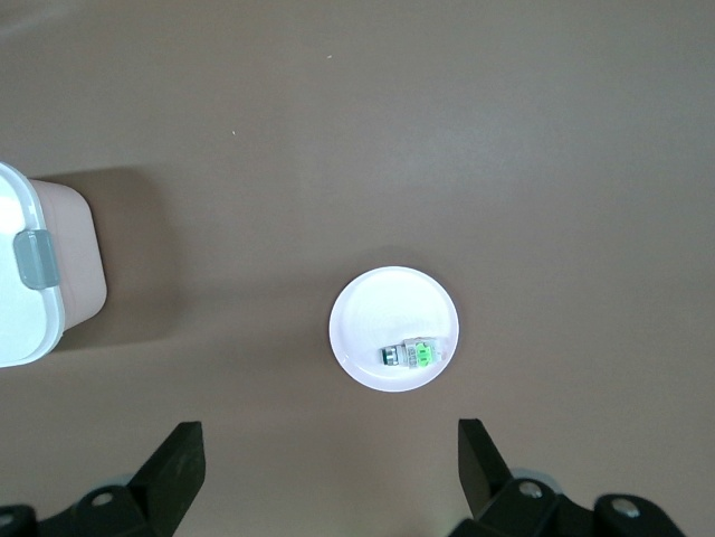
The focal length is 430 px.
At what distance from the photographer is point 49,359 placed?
0.662 metres

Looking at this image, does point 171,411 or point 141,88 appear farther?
point 171,411

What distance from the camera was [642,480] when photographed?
2.151 ft

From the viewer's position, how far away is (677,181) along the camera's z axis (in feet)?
1.939

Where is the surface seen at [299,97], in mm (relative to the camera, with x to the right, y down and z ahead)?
(-83, -237, 593)

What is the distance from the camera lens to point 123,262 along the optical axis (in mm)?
635

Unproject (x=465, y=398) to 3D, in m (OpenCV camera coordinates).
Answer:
(0.158, 0.193, 0.647)

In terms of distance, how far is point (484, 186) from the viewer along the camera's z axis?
602 mm

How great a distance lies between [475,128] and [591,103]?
15.9 centimetres

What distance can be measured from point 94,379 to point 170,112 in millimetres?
422

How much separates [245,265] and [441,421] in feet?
1.230

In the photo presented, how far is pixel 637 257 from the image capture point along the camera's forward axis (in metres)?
0.608

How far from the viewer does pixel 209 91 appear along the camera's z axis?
596 mm

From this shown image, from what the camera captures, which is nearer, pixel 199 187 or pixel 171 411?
pixel 199 187

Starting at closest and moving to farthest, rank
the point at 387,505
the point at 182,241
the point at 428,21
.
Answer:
the point at 428,21 < the point at 182,241 < the point at 387,505

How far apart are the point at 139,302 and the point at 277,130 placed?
328mm

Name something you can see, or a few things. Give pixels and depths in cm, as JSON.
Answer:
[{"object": "box", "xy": [22, 279], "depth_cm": 47.6}]

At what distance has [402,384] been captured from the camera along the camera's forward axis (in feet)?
2.068
